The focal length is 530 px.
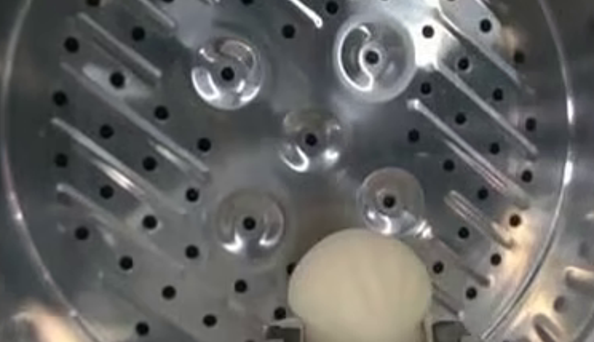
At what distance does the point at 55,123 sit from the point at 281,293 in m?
0.136

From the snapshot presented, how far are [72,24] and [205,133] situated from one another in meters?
0.077

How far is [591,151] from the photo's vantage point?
10.01 inches

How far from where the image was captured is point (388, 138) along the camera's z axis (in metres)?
0.270

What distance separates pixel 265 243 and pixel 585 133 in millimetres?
172

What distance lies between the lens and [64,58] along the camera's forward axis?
259mm

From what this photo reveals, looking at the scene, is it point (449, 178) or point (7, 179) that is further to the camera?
point (449, 178)

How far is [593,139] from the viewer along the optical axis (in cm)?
25.3

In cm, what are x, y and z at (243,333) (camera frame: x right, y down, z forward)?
(-2.7, 8.4, 27.0)

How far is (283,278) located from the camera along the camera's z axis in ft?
0.877

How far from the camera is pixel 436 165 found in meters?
0.272

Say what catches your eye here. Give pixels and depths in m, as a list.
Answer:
- perforated tray floor (146, 115): 0.264 m

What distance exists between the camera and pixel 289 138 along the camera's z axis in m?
0.267

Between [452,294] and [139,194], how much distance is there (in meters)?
0.168

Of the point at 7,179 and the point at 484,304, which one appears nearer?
the point at 7,179

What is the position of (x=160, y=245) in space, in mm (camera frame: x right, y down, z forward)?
(-67, 37, 263)

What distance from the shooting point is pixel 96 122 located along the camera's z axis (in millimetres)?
263

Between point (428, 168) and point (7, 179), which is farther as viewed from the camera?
point (428, 168)
